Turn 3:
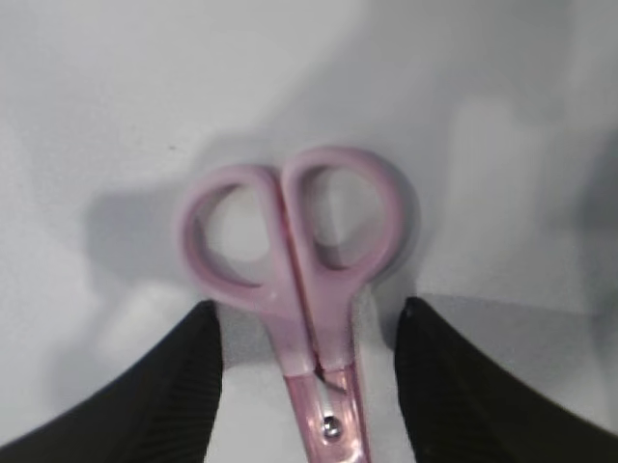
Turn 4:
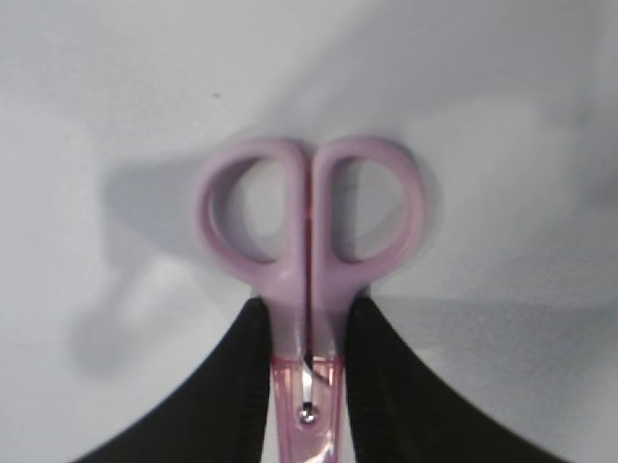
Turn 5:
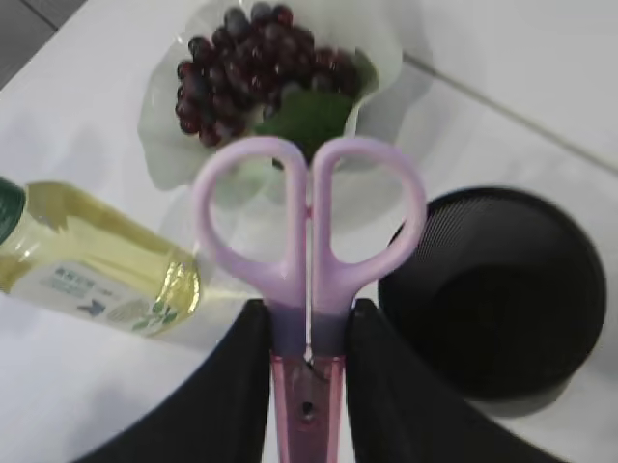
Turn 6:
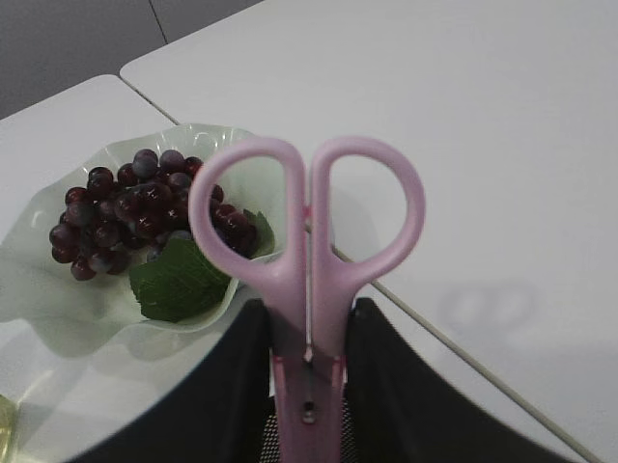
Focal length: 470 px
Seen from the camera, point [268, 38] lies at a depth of 657 mm.
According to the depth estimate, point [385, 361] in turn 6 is 87 mm from the camera.
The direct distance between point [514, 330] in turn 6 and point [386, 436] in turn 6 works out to 237 mm.
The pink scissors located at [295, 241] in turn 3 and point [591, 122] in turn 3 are 73 mm apart.
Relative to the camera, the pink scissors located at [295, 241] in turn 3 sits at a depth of 112 mm.
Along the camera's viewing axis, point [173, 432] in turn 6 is 66 mm out.
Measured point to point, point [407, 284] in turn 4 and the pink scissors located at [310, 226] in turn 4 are 27 mm apart.
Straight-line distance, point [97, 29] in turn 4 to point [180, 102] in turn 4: 22 mm.
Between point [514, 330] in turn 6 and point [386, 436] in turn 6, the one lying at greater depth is point [514, 330] in turn 6.
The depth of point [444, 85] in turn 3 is 106 mm.
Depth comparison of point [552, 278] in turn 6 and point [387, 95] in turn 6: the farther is point [387, 95] in turn 6.
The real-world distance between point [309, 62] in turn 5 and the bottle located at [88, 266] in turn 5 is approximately 207 mm.
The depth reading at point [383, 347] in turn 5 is 92 mm.
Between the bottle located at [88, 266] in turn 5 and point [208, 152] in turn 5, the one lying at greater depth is point [208, 152] in turn 5.
